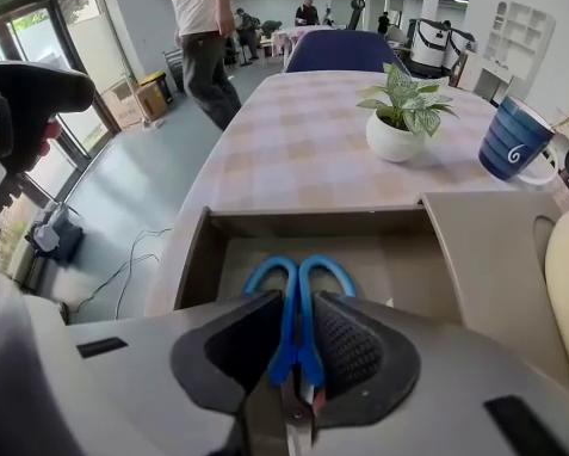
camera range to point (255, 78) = 2.4 meters.
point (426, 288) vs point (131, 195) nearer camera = Point (426, 288).
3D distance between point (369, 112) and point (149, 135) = 2.6 meters.
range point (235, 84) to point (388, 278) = 3.4 meters.
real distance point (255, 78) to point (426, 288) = 3.5 meters.
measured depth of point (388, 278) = 0.1 meters.
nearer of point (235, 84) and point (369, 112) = Point (369, 112).
